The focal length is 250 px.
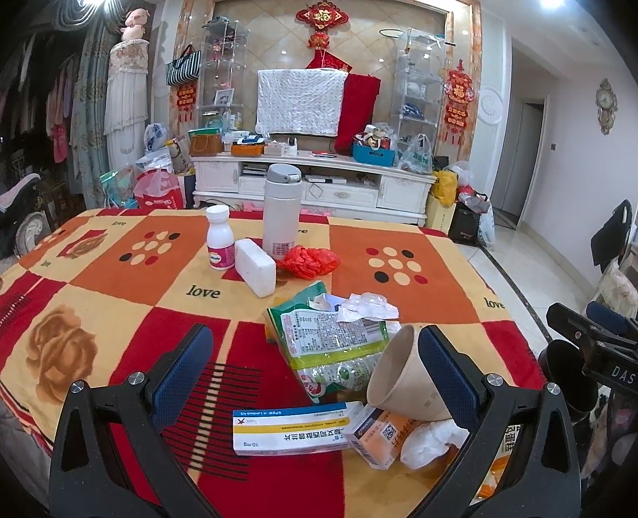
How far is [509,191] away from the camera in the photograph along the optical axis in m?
3.012

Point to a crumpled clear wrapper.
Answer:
[367, 309]

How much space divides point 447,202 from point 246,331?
182.5cm

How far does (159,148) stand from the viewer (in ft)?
5.723

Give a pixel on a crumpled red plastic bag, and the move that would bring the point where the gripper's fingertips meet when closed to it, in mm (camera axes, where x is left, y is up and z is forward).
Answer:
(309, 261), offset (10, 33, 260)

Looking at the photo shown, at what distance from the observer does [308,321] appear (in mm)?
229

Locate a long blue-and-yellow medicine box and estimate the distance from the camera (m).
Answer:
[287, 432], 0.178 m

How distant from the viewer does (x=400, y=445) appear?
0.543 feet

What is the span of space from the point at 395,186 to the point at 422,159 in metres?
0.302

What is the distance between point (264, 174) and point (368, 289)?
1672mm

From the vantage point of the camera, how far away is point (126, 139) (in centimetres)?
156.8

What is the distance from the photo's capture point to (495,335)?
313 millimetres

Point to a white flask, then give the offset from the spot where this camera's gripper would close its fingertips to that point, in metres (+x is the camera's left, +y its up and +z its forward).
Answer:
[281,213], offset (0.056, 0.112, 0.267)

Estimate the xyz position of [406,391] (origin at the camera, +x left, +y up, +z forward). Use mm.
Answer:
(-69, -99, 158)

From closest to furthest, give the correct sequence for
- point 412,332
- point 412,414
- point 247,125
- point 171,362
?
1. point 171,362
2. point 412,414
3. point 412,332
4. point 247,125

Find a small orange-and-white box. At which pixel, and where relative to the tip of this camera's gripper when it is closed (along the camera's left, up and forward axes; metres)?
(381, 436), offset (-0.056, -0.116, 0.035)

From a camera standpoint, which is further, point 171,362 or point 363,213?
point 363,213

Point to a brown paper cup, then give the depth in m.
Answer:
(403,383), 0.158 m

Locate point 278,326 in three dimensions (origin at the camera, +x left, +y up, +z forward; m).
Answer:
(0.036, -0.062, 0.226)

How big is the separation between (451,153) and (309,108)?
1298 mm

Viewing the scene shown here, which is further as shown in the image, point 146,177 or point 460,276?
point 146,177

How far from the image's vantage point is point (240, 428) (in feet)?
0.571

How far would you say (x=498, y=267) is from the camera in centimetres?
155.3
